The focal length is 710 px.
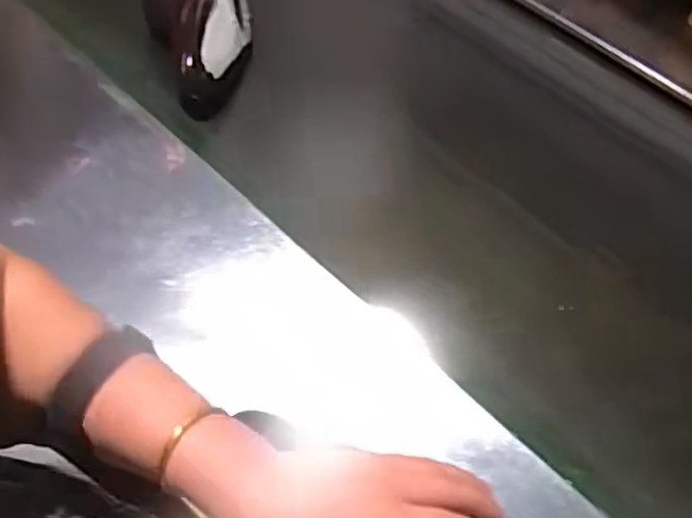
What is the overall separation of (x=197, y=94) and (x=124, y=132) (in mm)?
96

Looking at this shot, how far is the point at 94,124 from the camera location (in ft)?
2.442

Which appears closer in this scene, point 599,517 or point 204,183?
point 599,517

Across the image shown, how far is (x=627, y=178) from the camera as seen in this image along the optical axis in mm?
827

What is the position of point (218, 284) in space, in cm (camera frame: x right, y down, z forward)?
(-11.4, 2.4, 63.4)

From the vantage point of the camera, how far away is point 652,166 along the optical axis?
0.818 metres

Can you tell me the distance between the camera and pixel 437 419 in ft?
1.853

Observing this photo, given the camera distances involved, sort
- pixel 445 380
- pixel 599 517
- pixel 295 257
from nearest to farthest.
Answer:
pixel 599 517 < pixel 445 380 < pixel 295 257

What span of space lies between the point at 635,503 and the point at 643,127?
455 mm

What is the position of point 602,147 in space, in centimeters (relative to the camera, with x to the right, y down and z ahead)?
(30.0, -12.7, 84.8)

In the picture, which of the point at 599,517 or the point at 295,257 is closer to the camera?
the point at 599,517

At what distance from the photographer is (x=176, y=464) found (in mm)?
379

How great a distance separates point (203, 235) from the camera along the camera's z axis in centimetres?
65.6

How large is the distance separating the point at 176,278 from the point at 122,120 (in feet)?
0.639

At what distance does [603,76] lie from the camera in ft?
2.826

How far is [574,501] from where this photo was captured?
52.3 centimetres

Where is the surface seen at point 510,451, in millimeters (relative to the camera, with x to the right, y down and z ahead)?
(127, 149, 541)

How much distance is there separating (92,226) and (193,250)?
0.340 ft

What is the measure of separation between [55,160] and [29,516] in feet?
1.261

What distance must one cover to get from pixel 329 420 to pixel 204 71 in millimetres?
402

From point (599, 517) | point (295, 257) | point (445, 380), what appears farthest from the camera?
point (295, 257)

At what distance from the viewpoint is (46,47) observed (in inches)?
31.34

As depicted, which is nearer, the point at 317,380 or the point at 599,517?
the point at 599,517
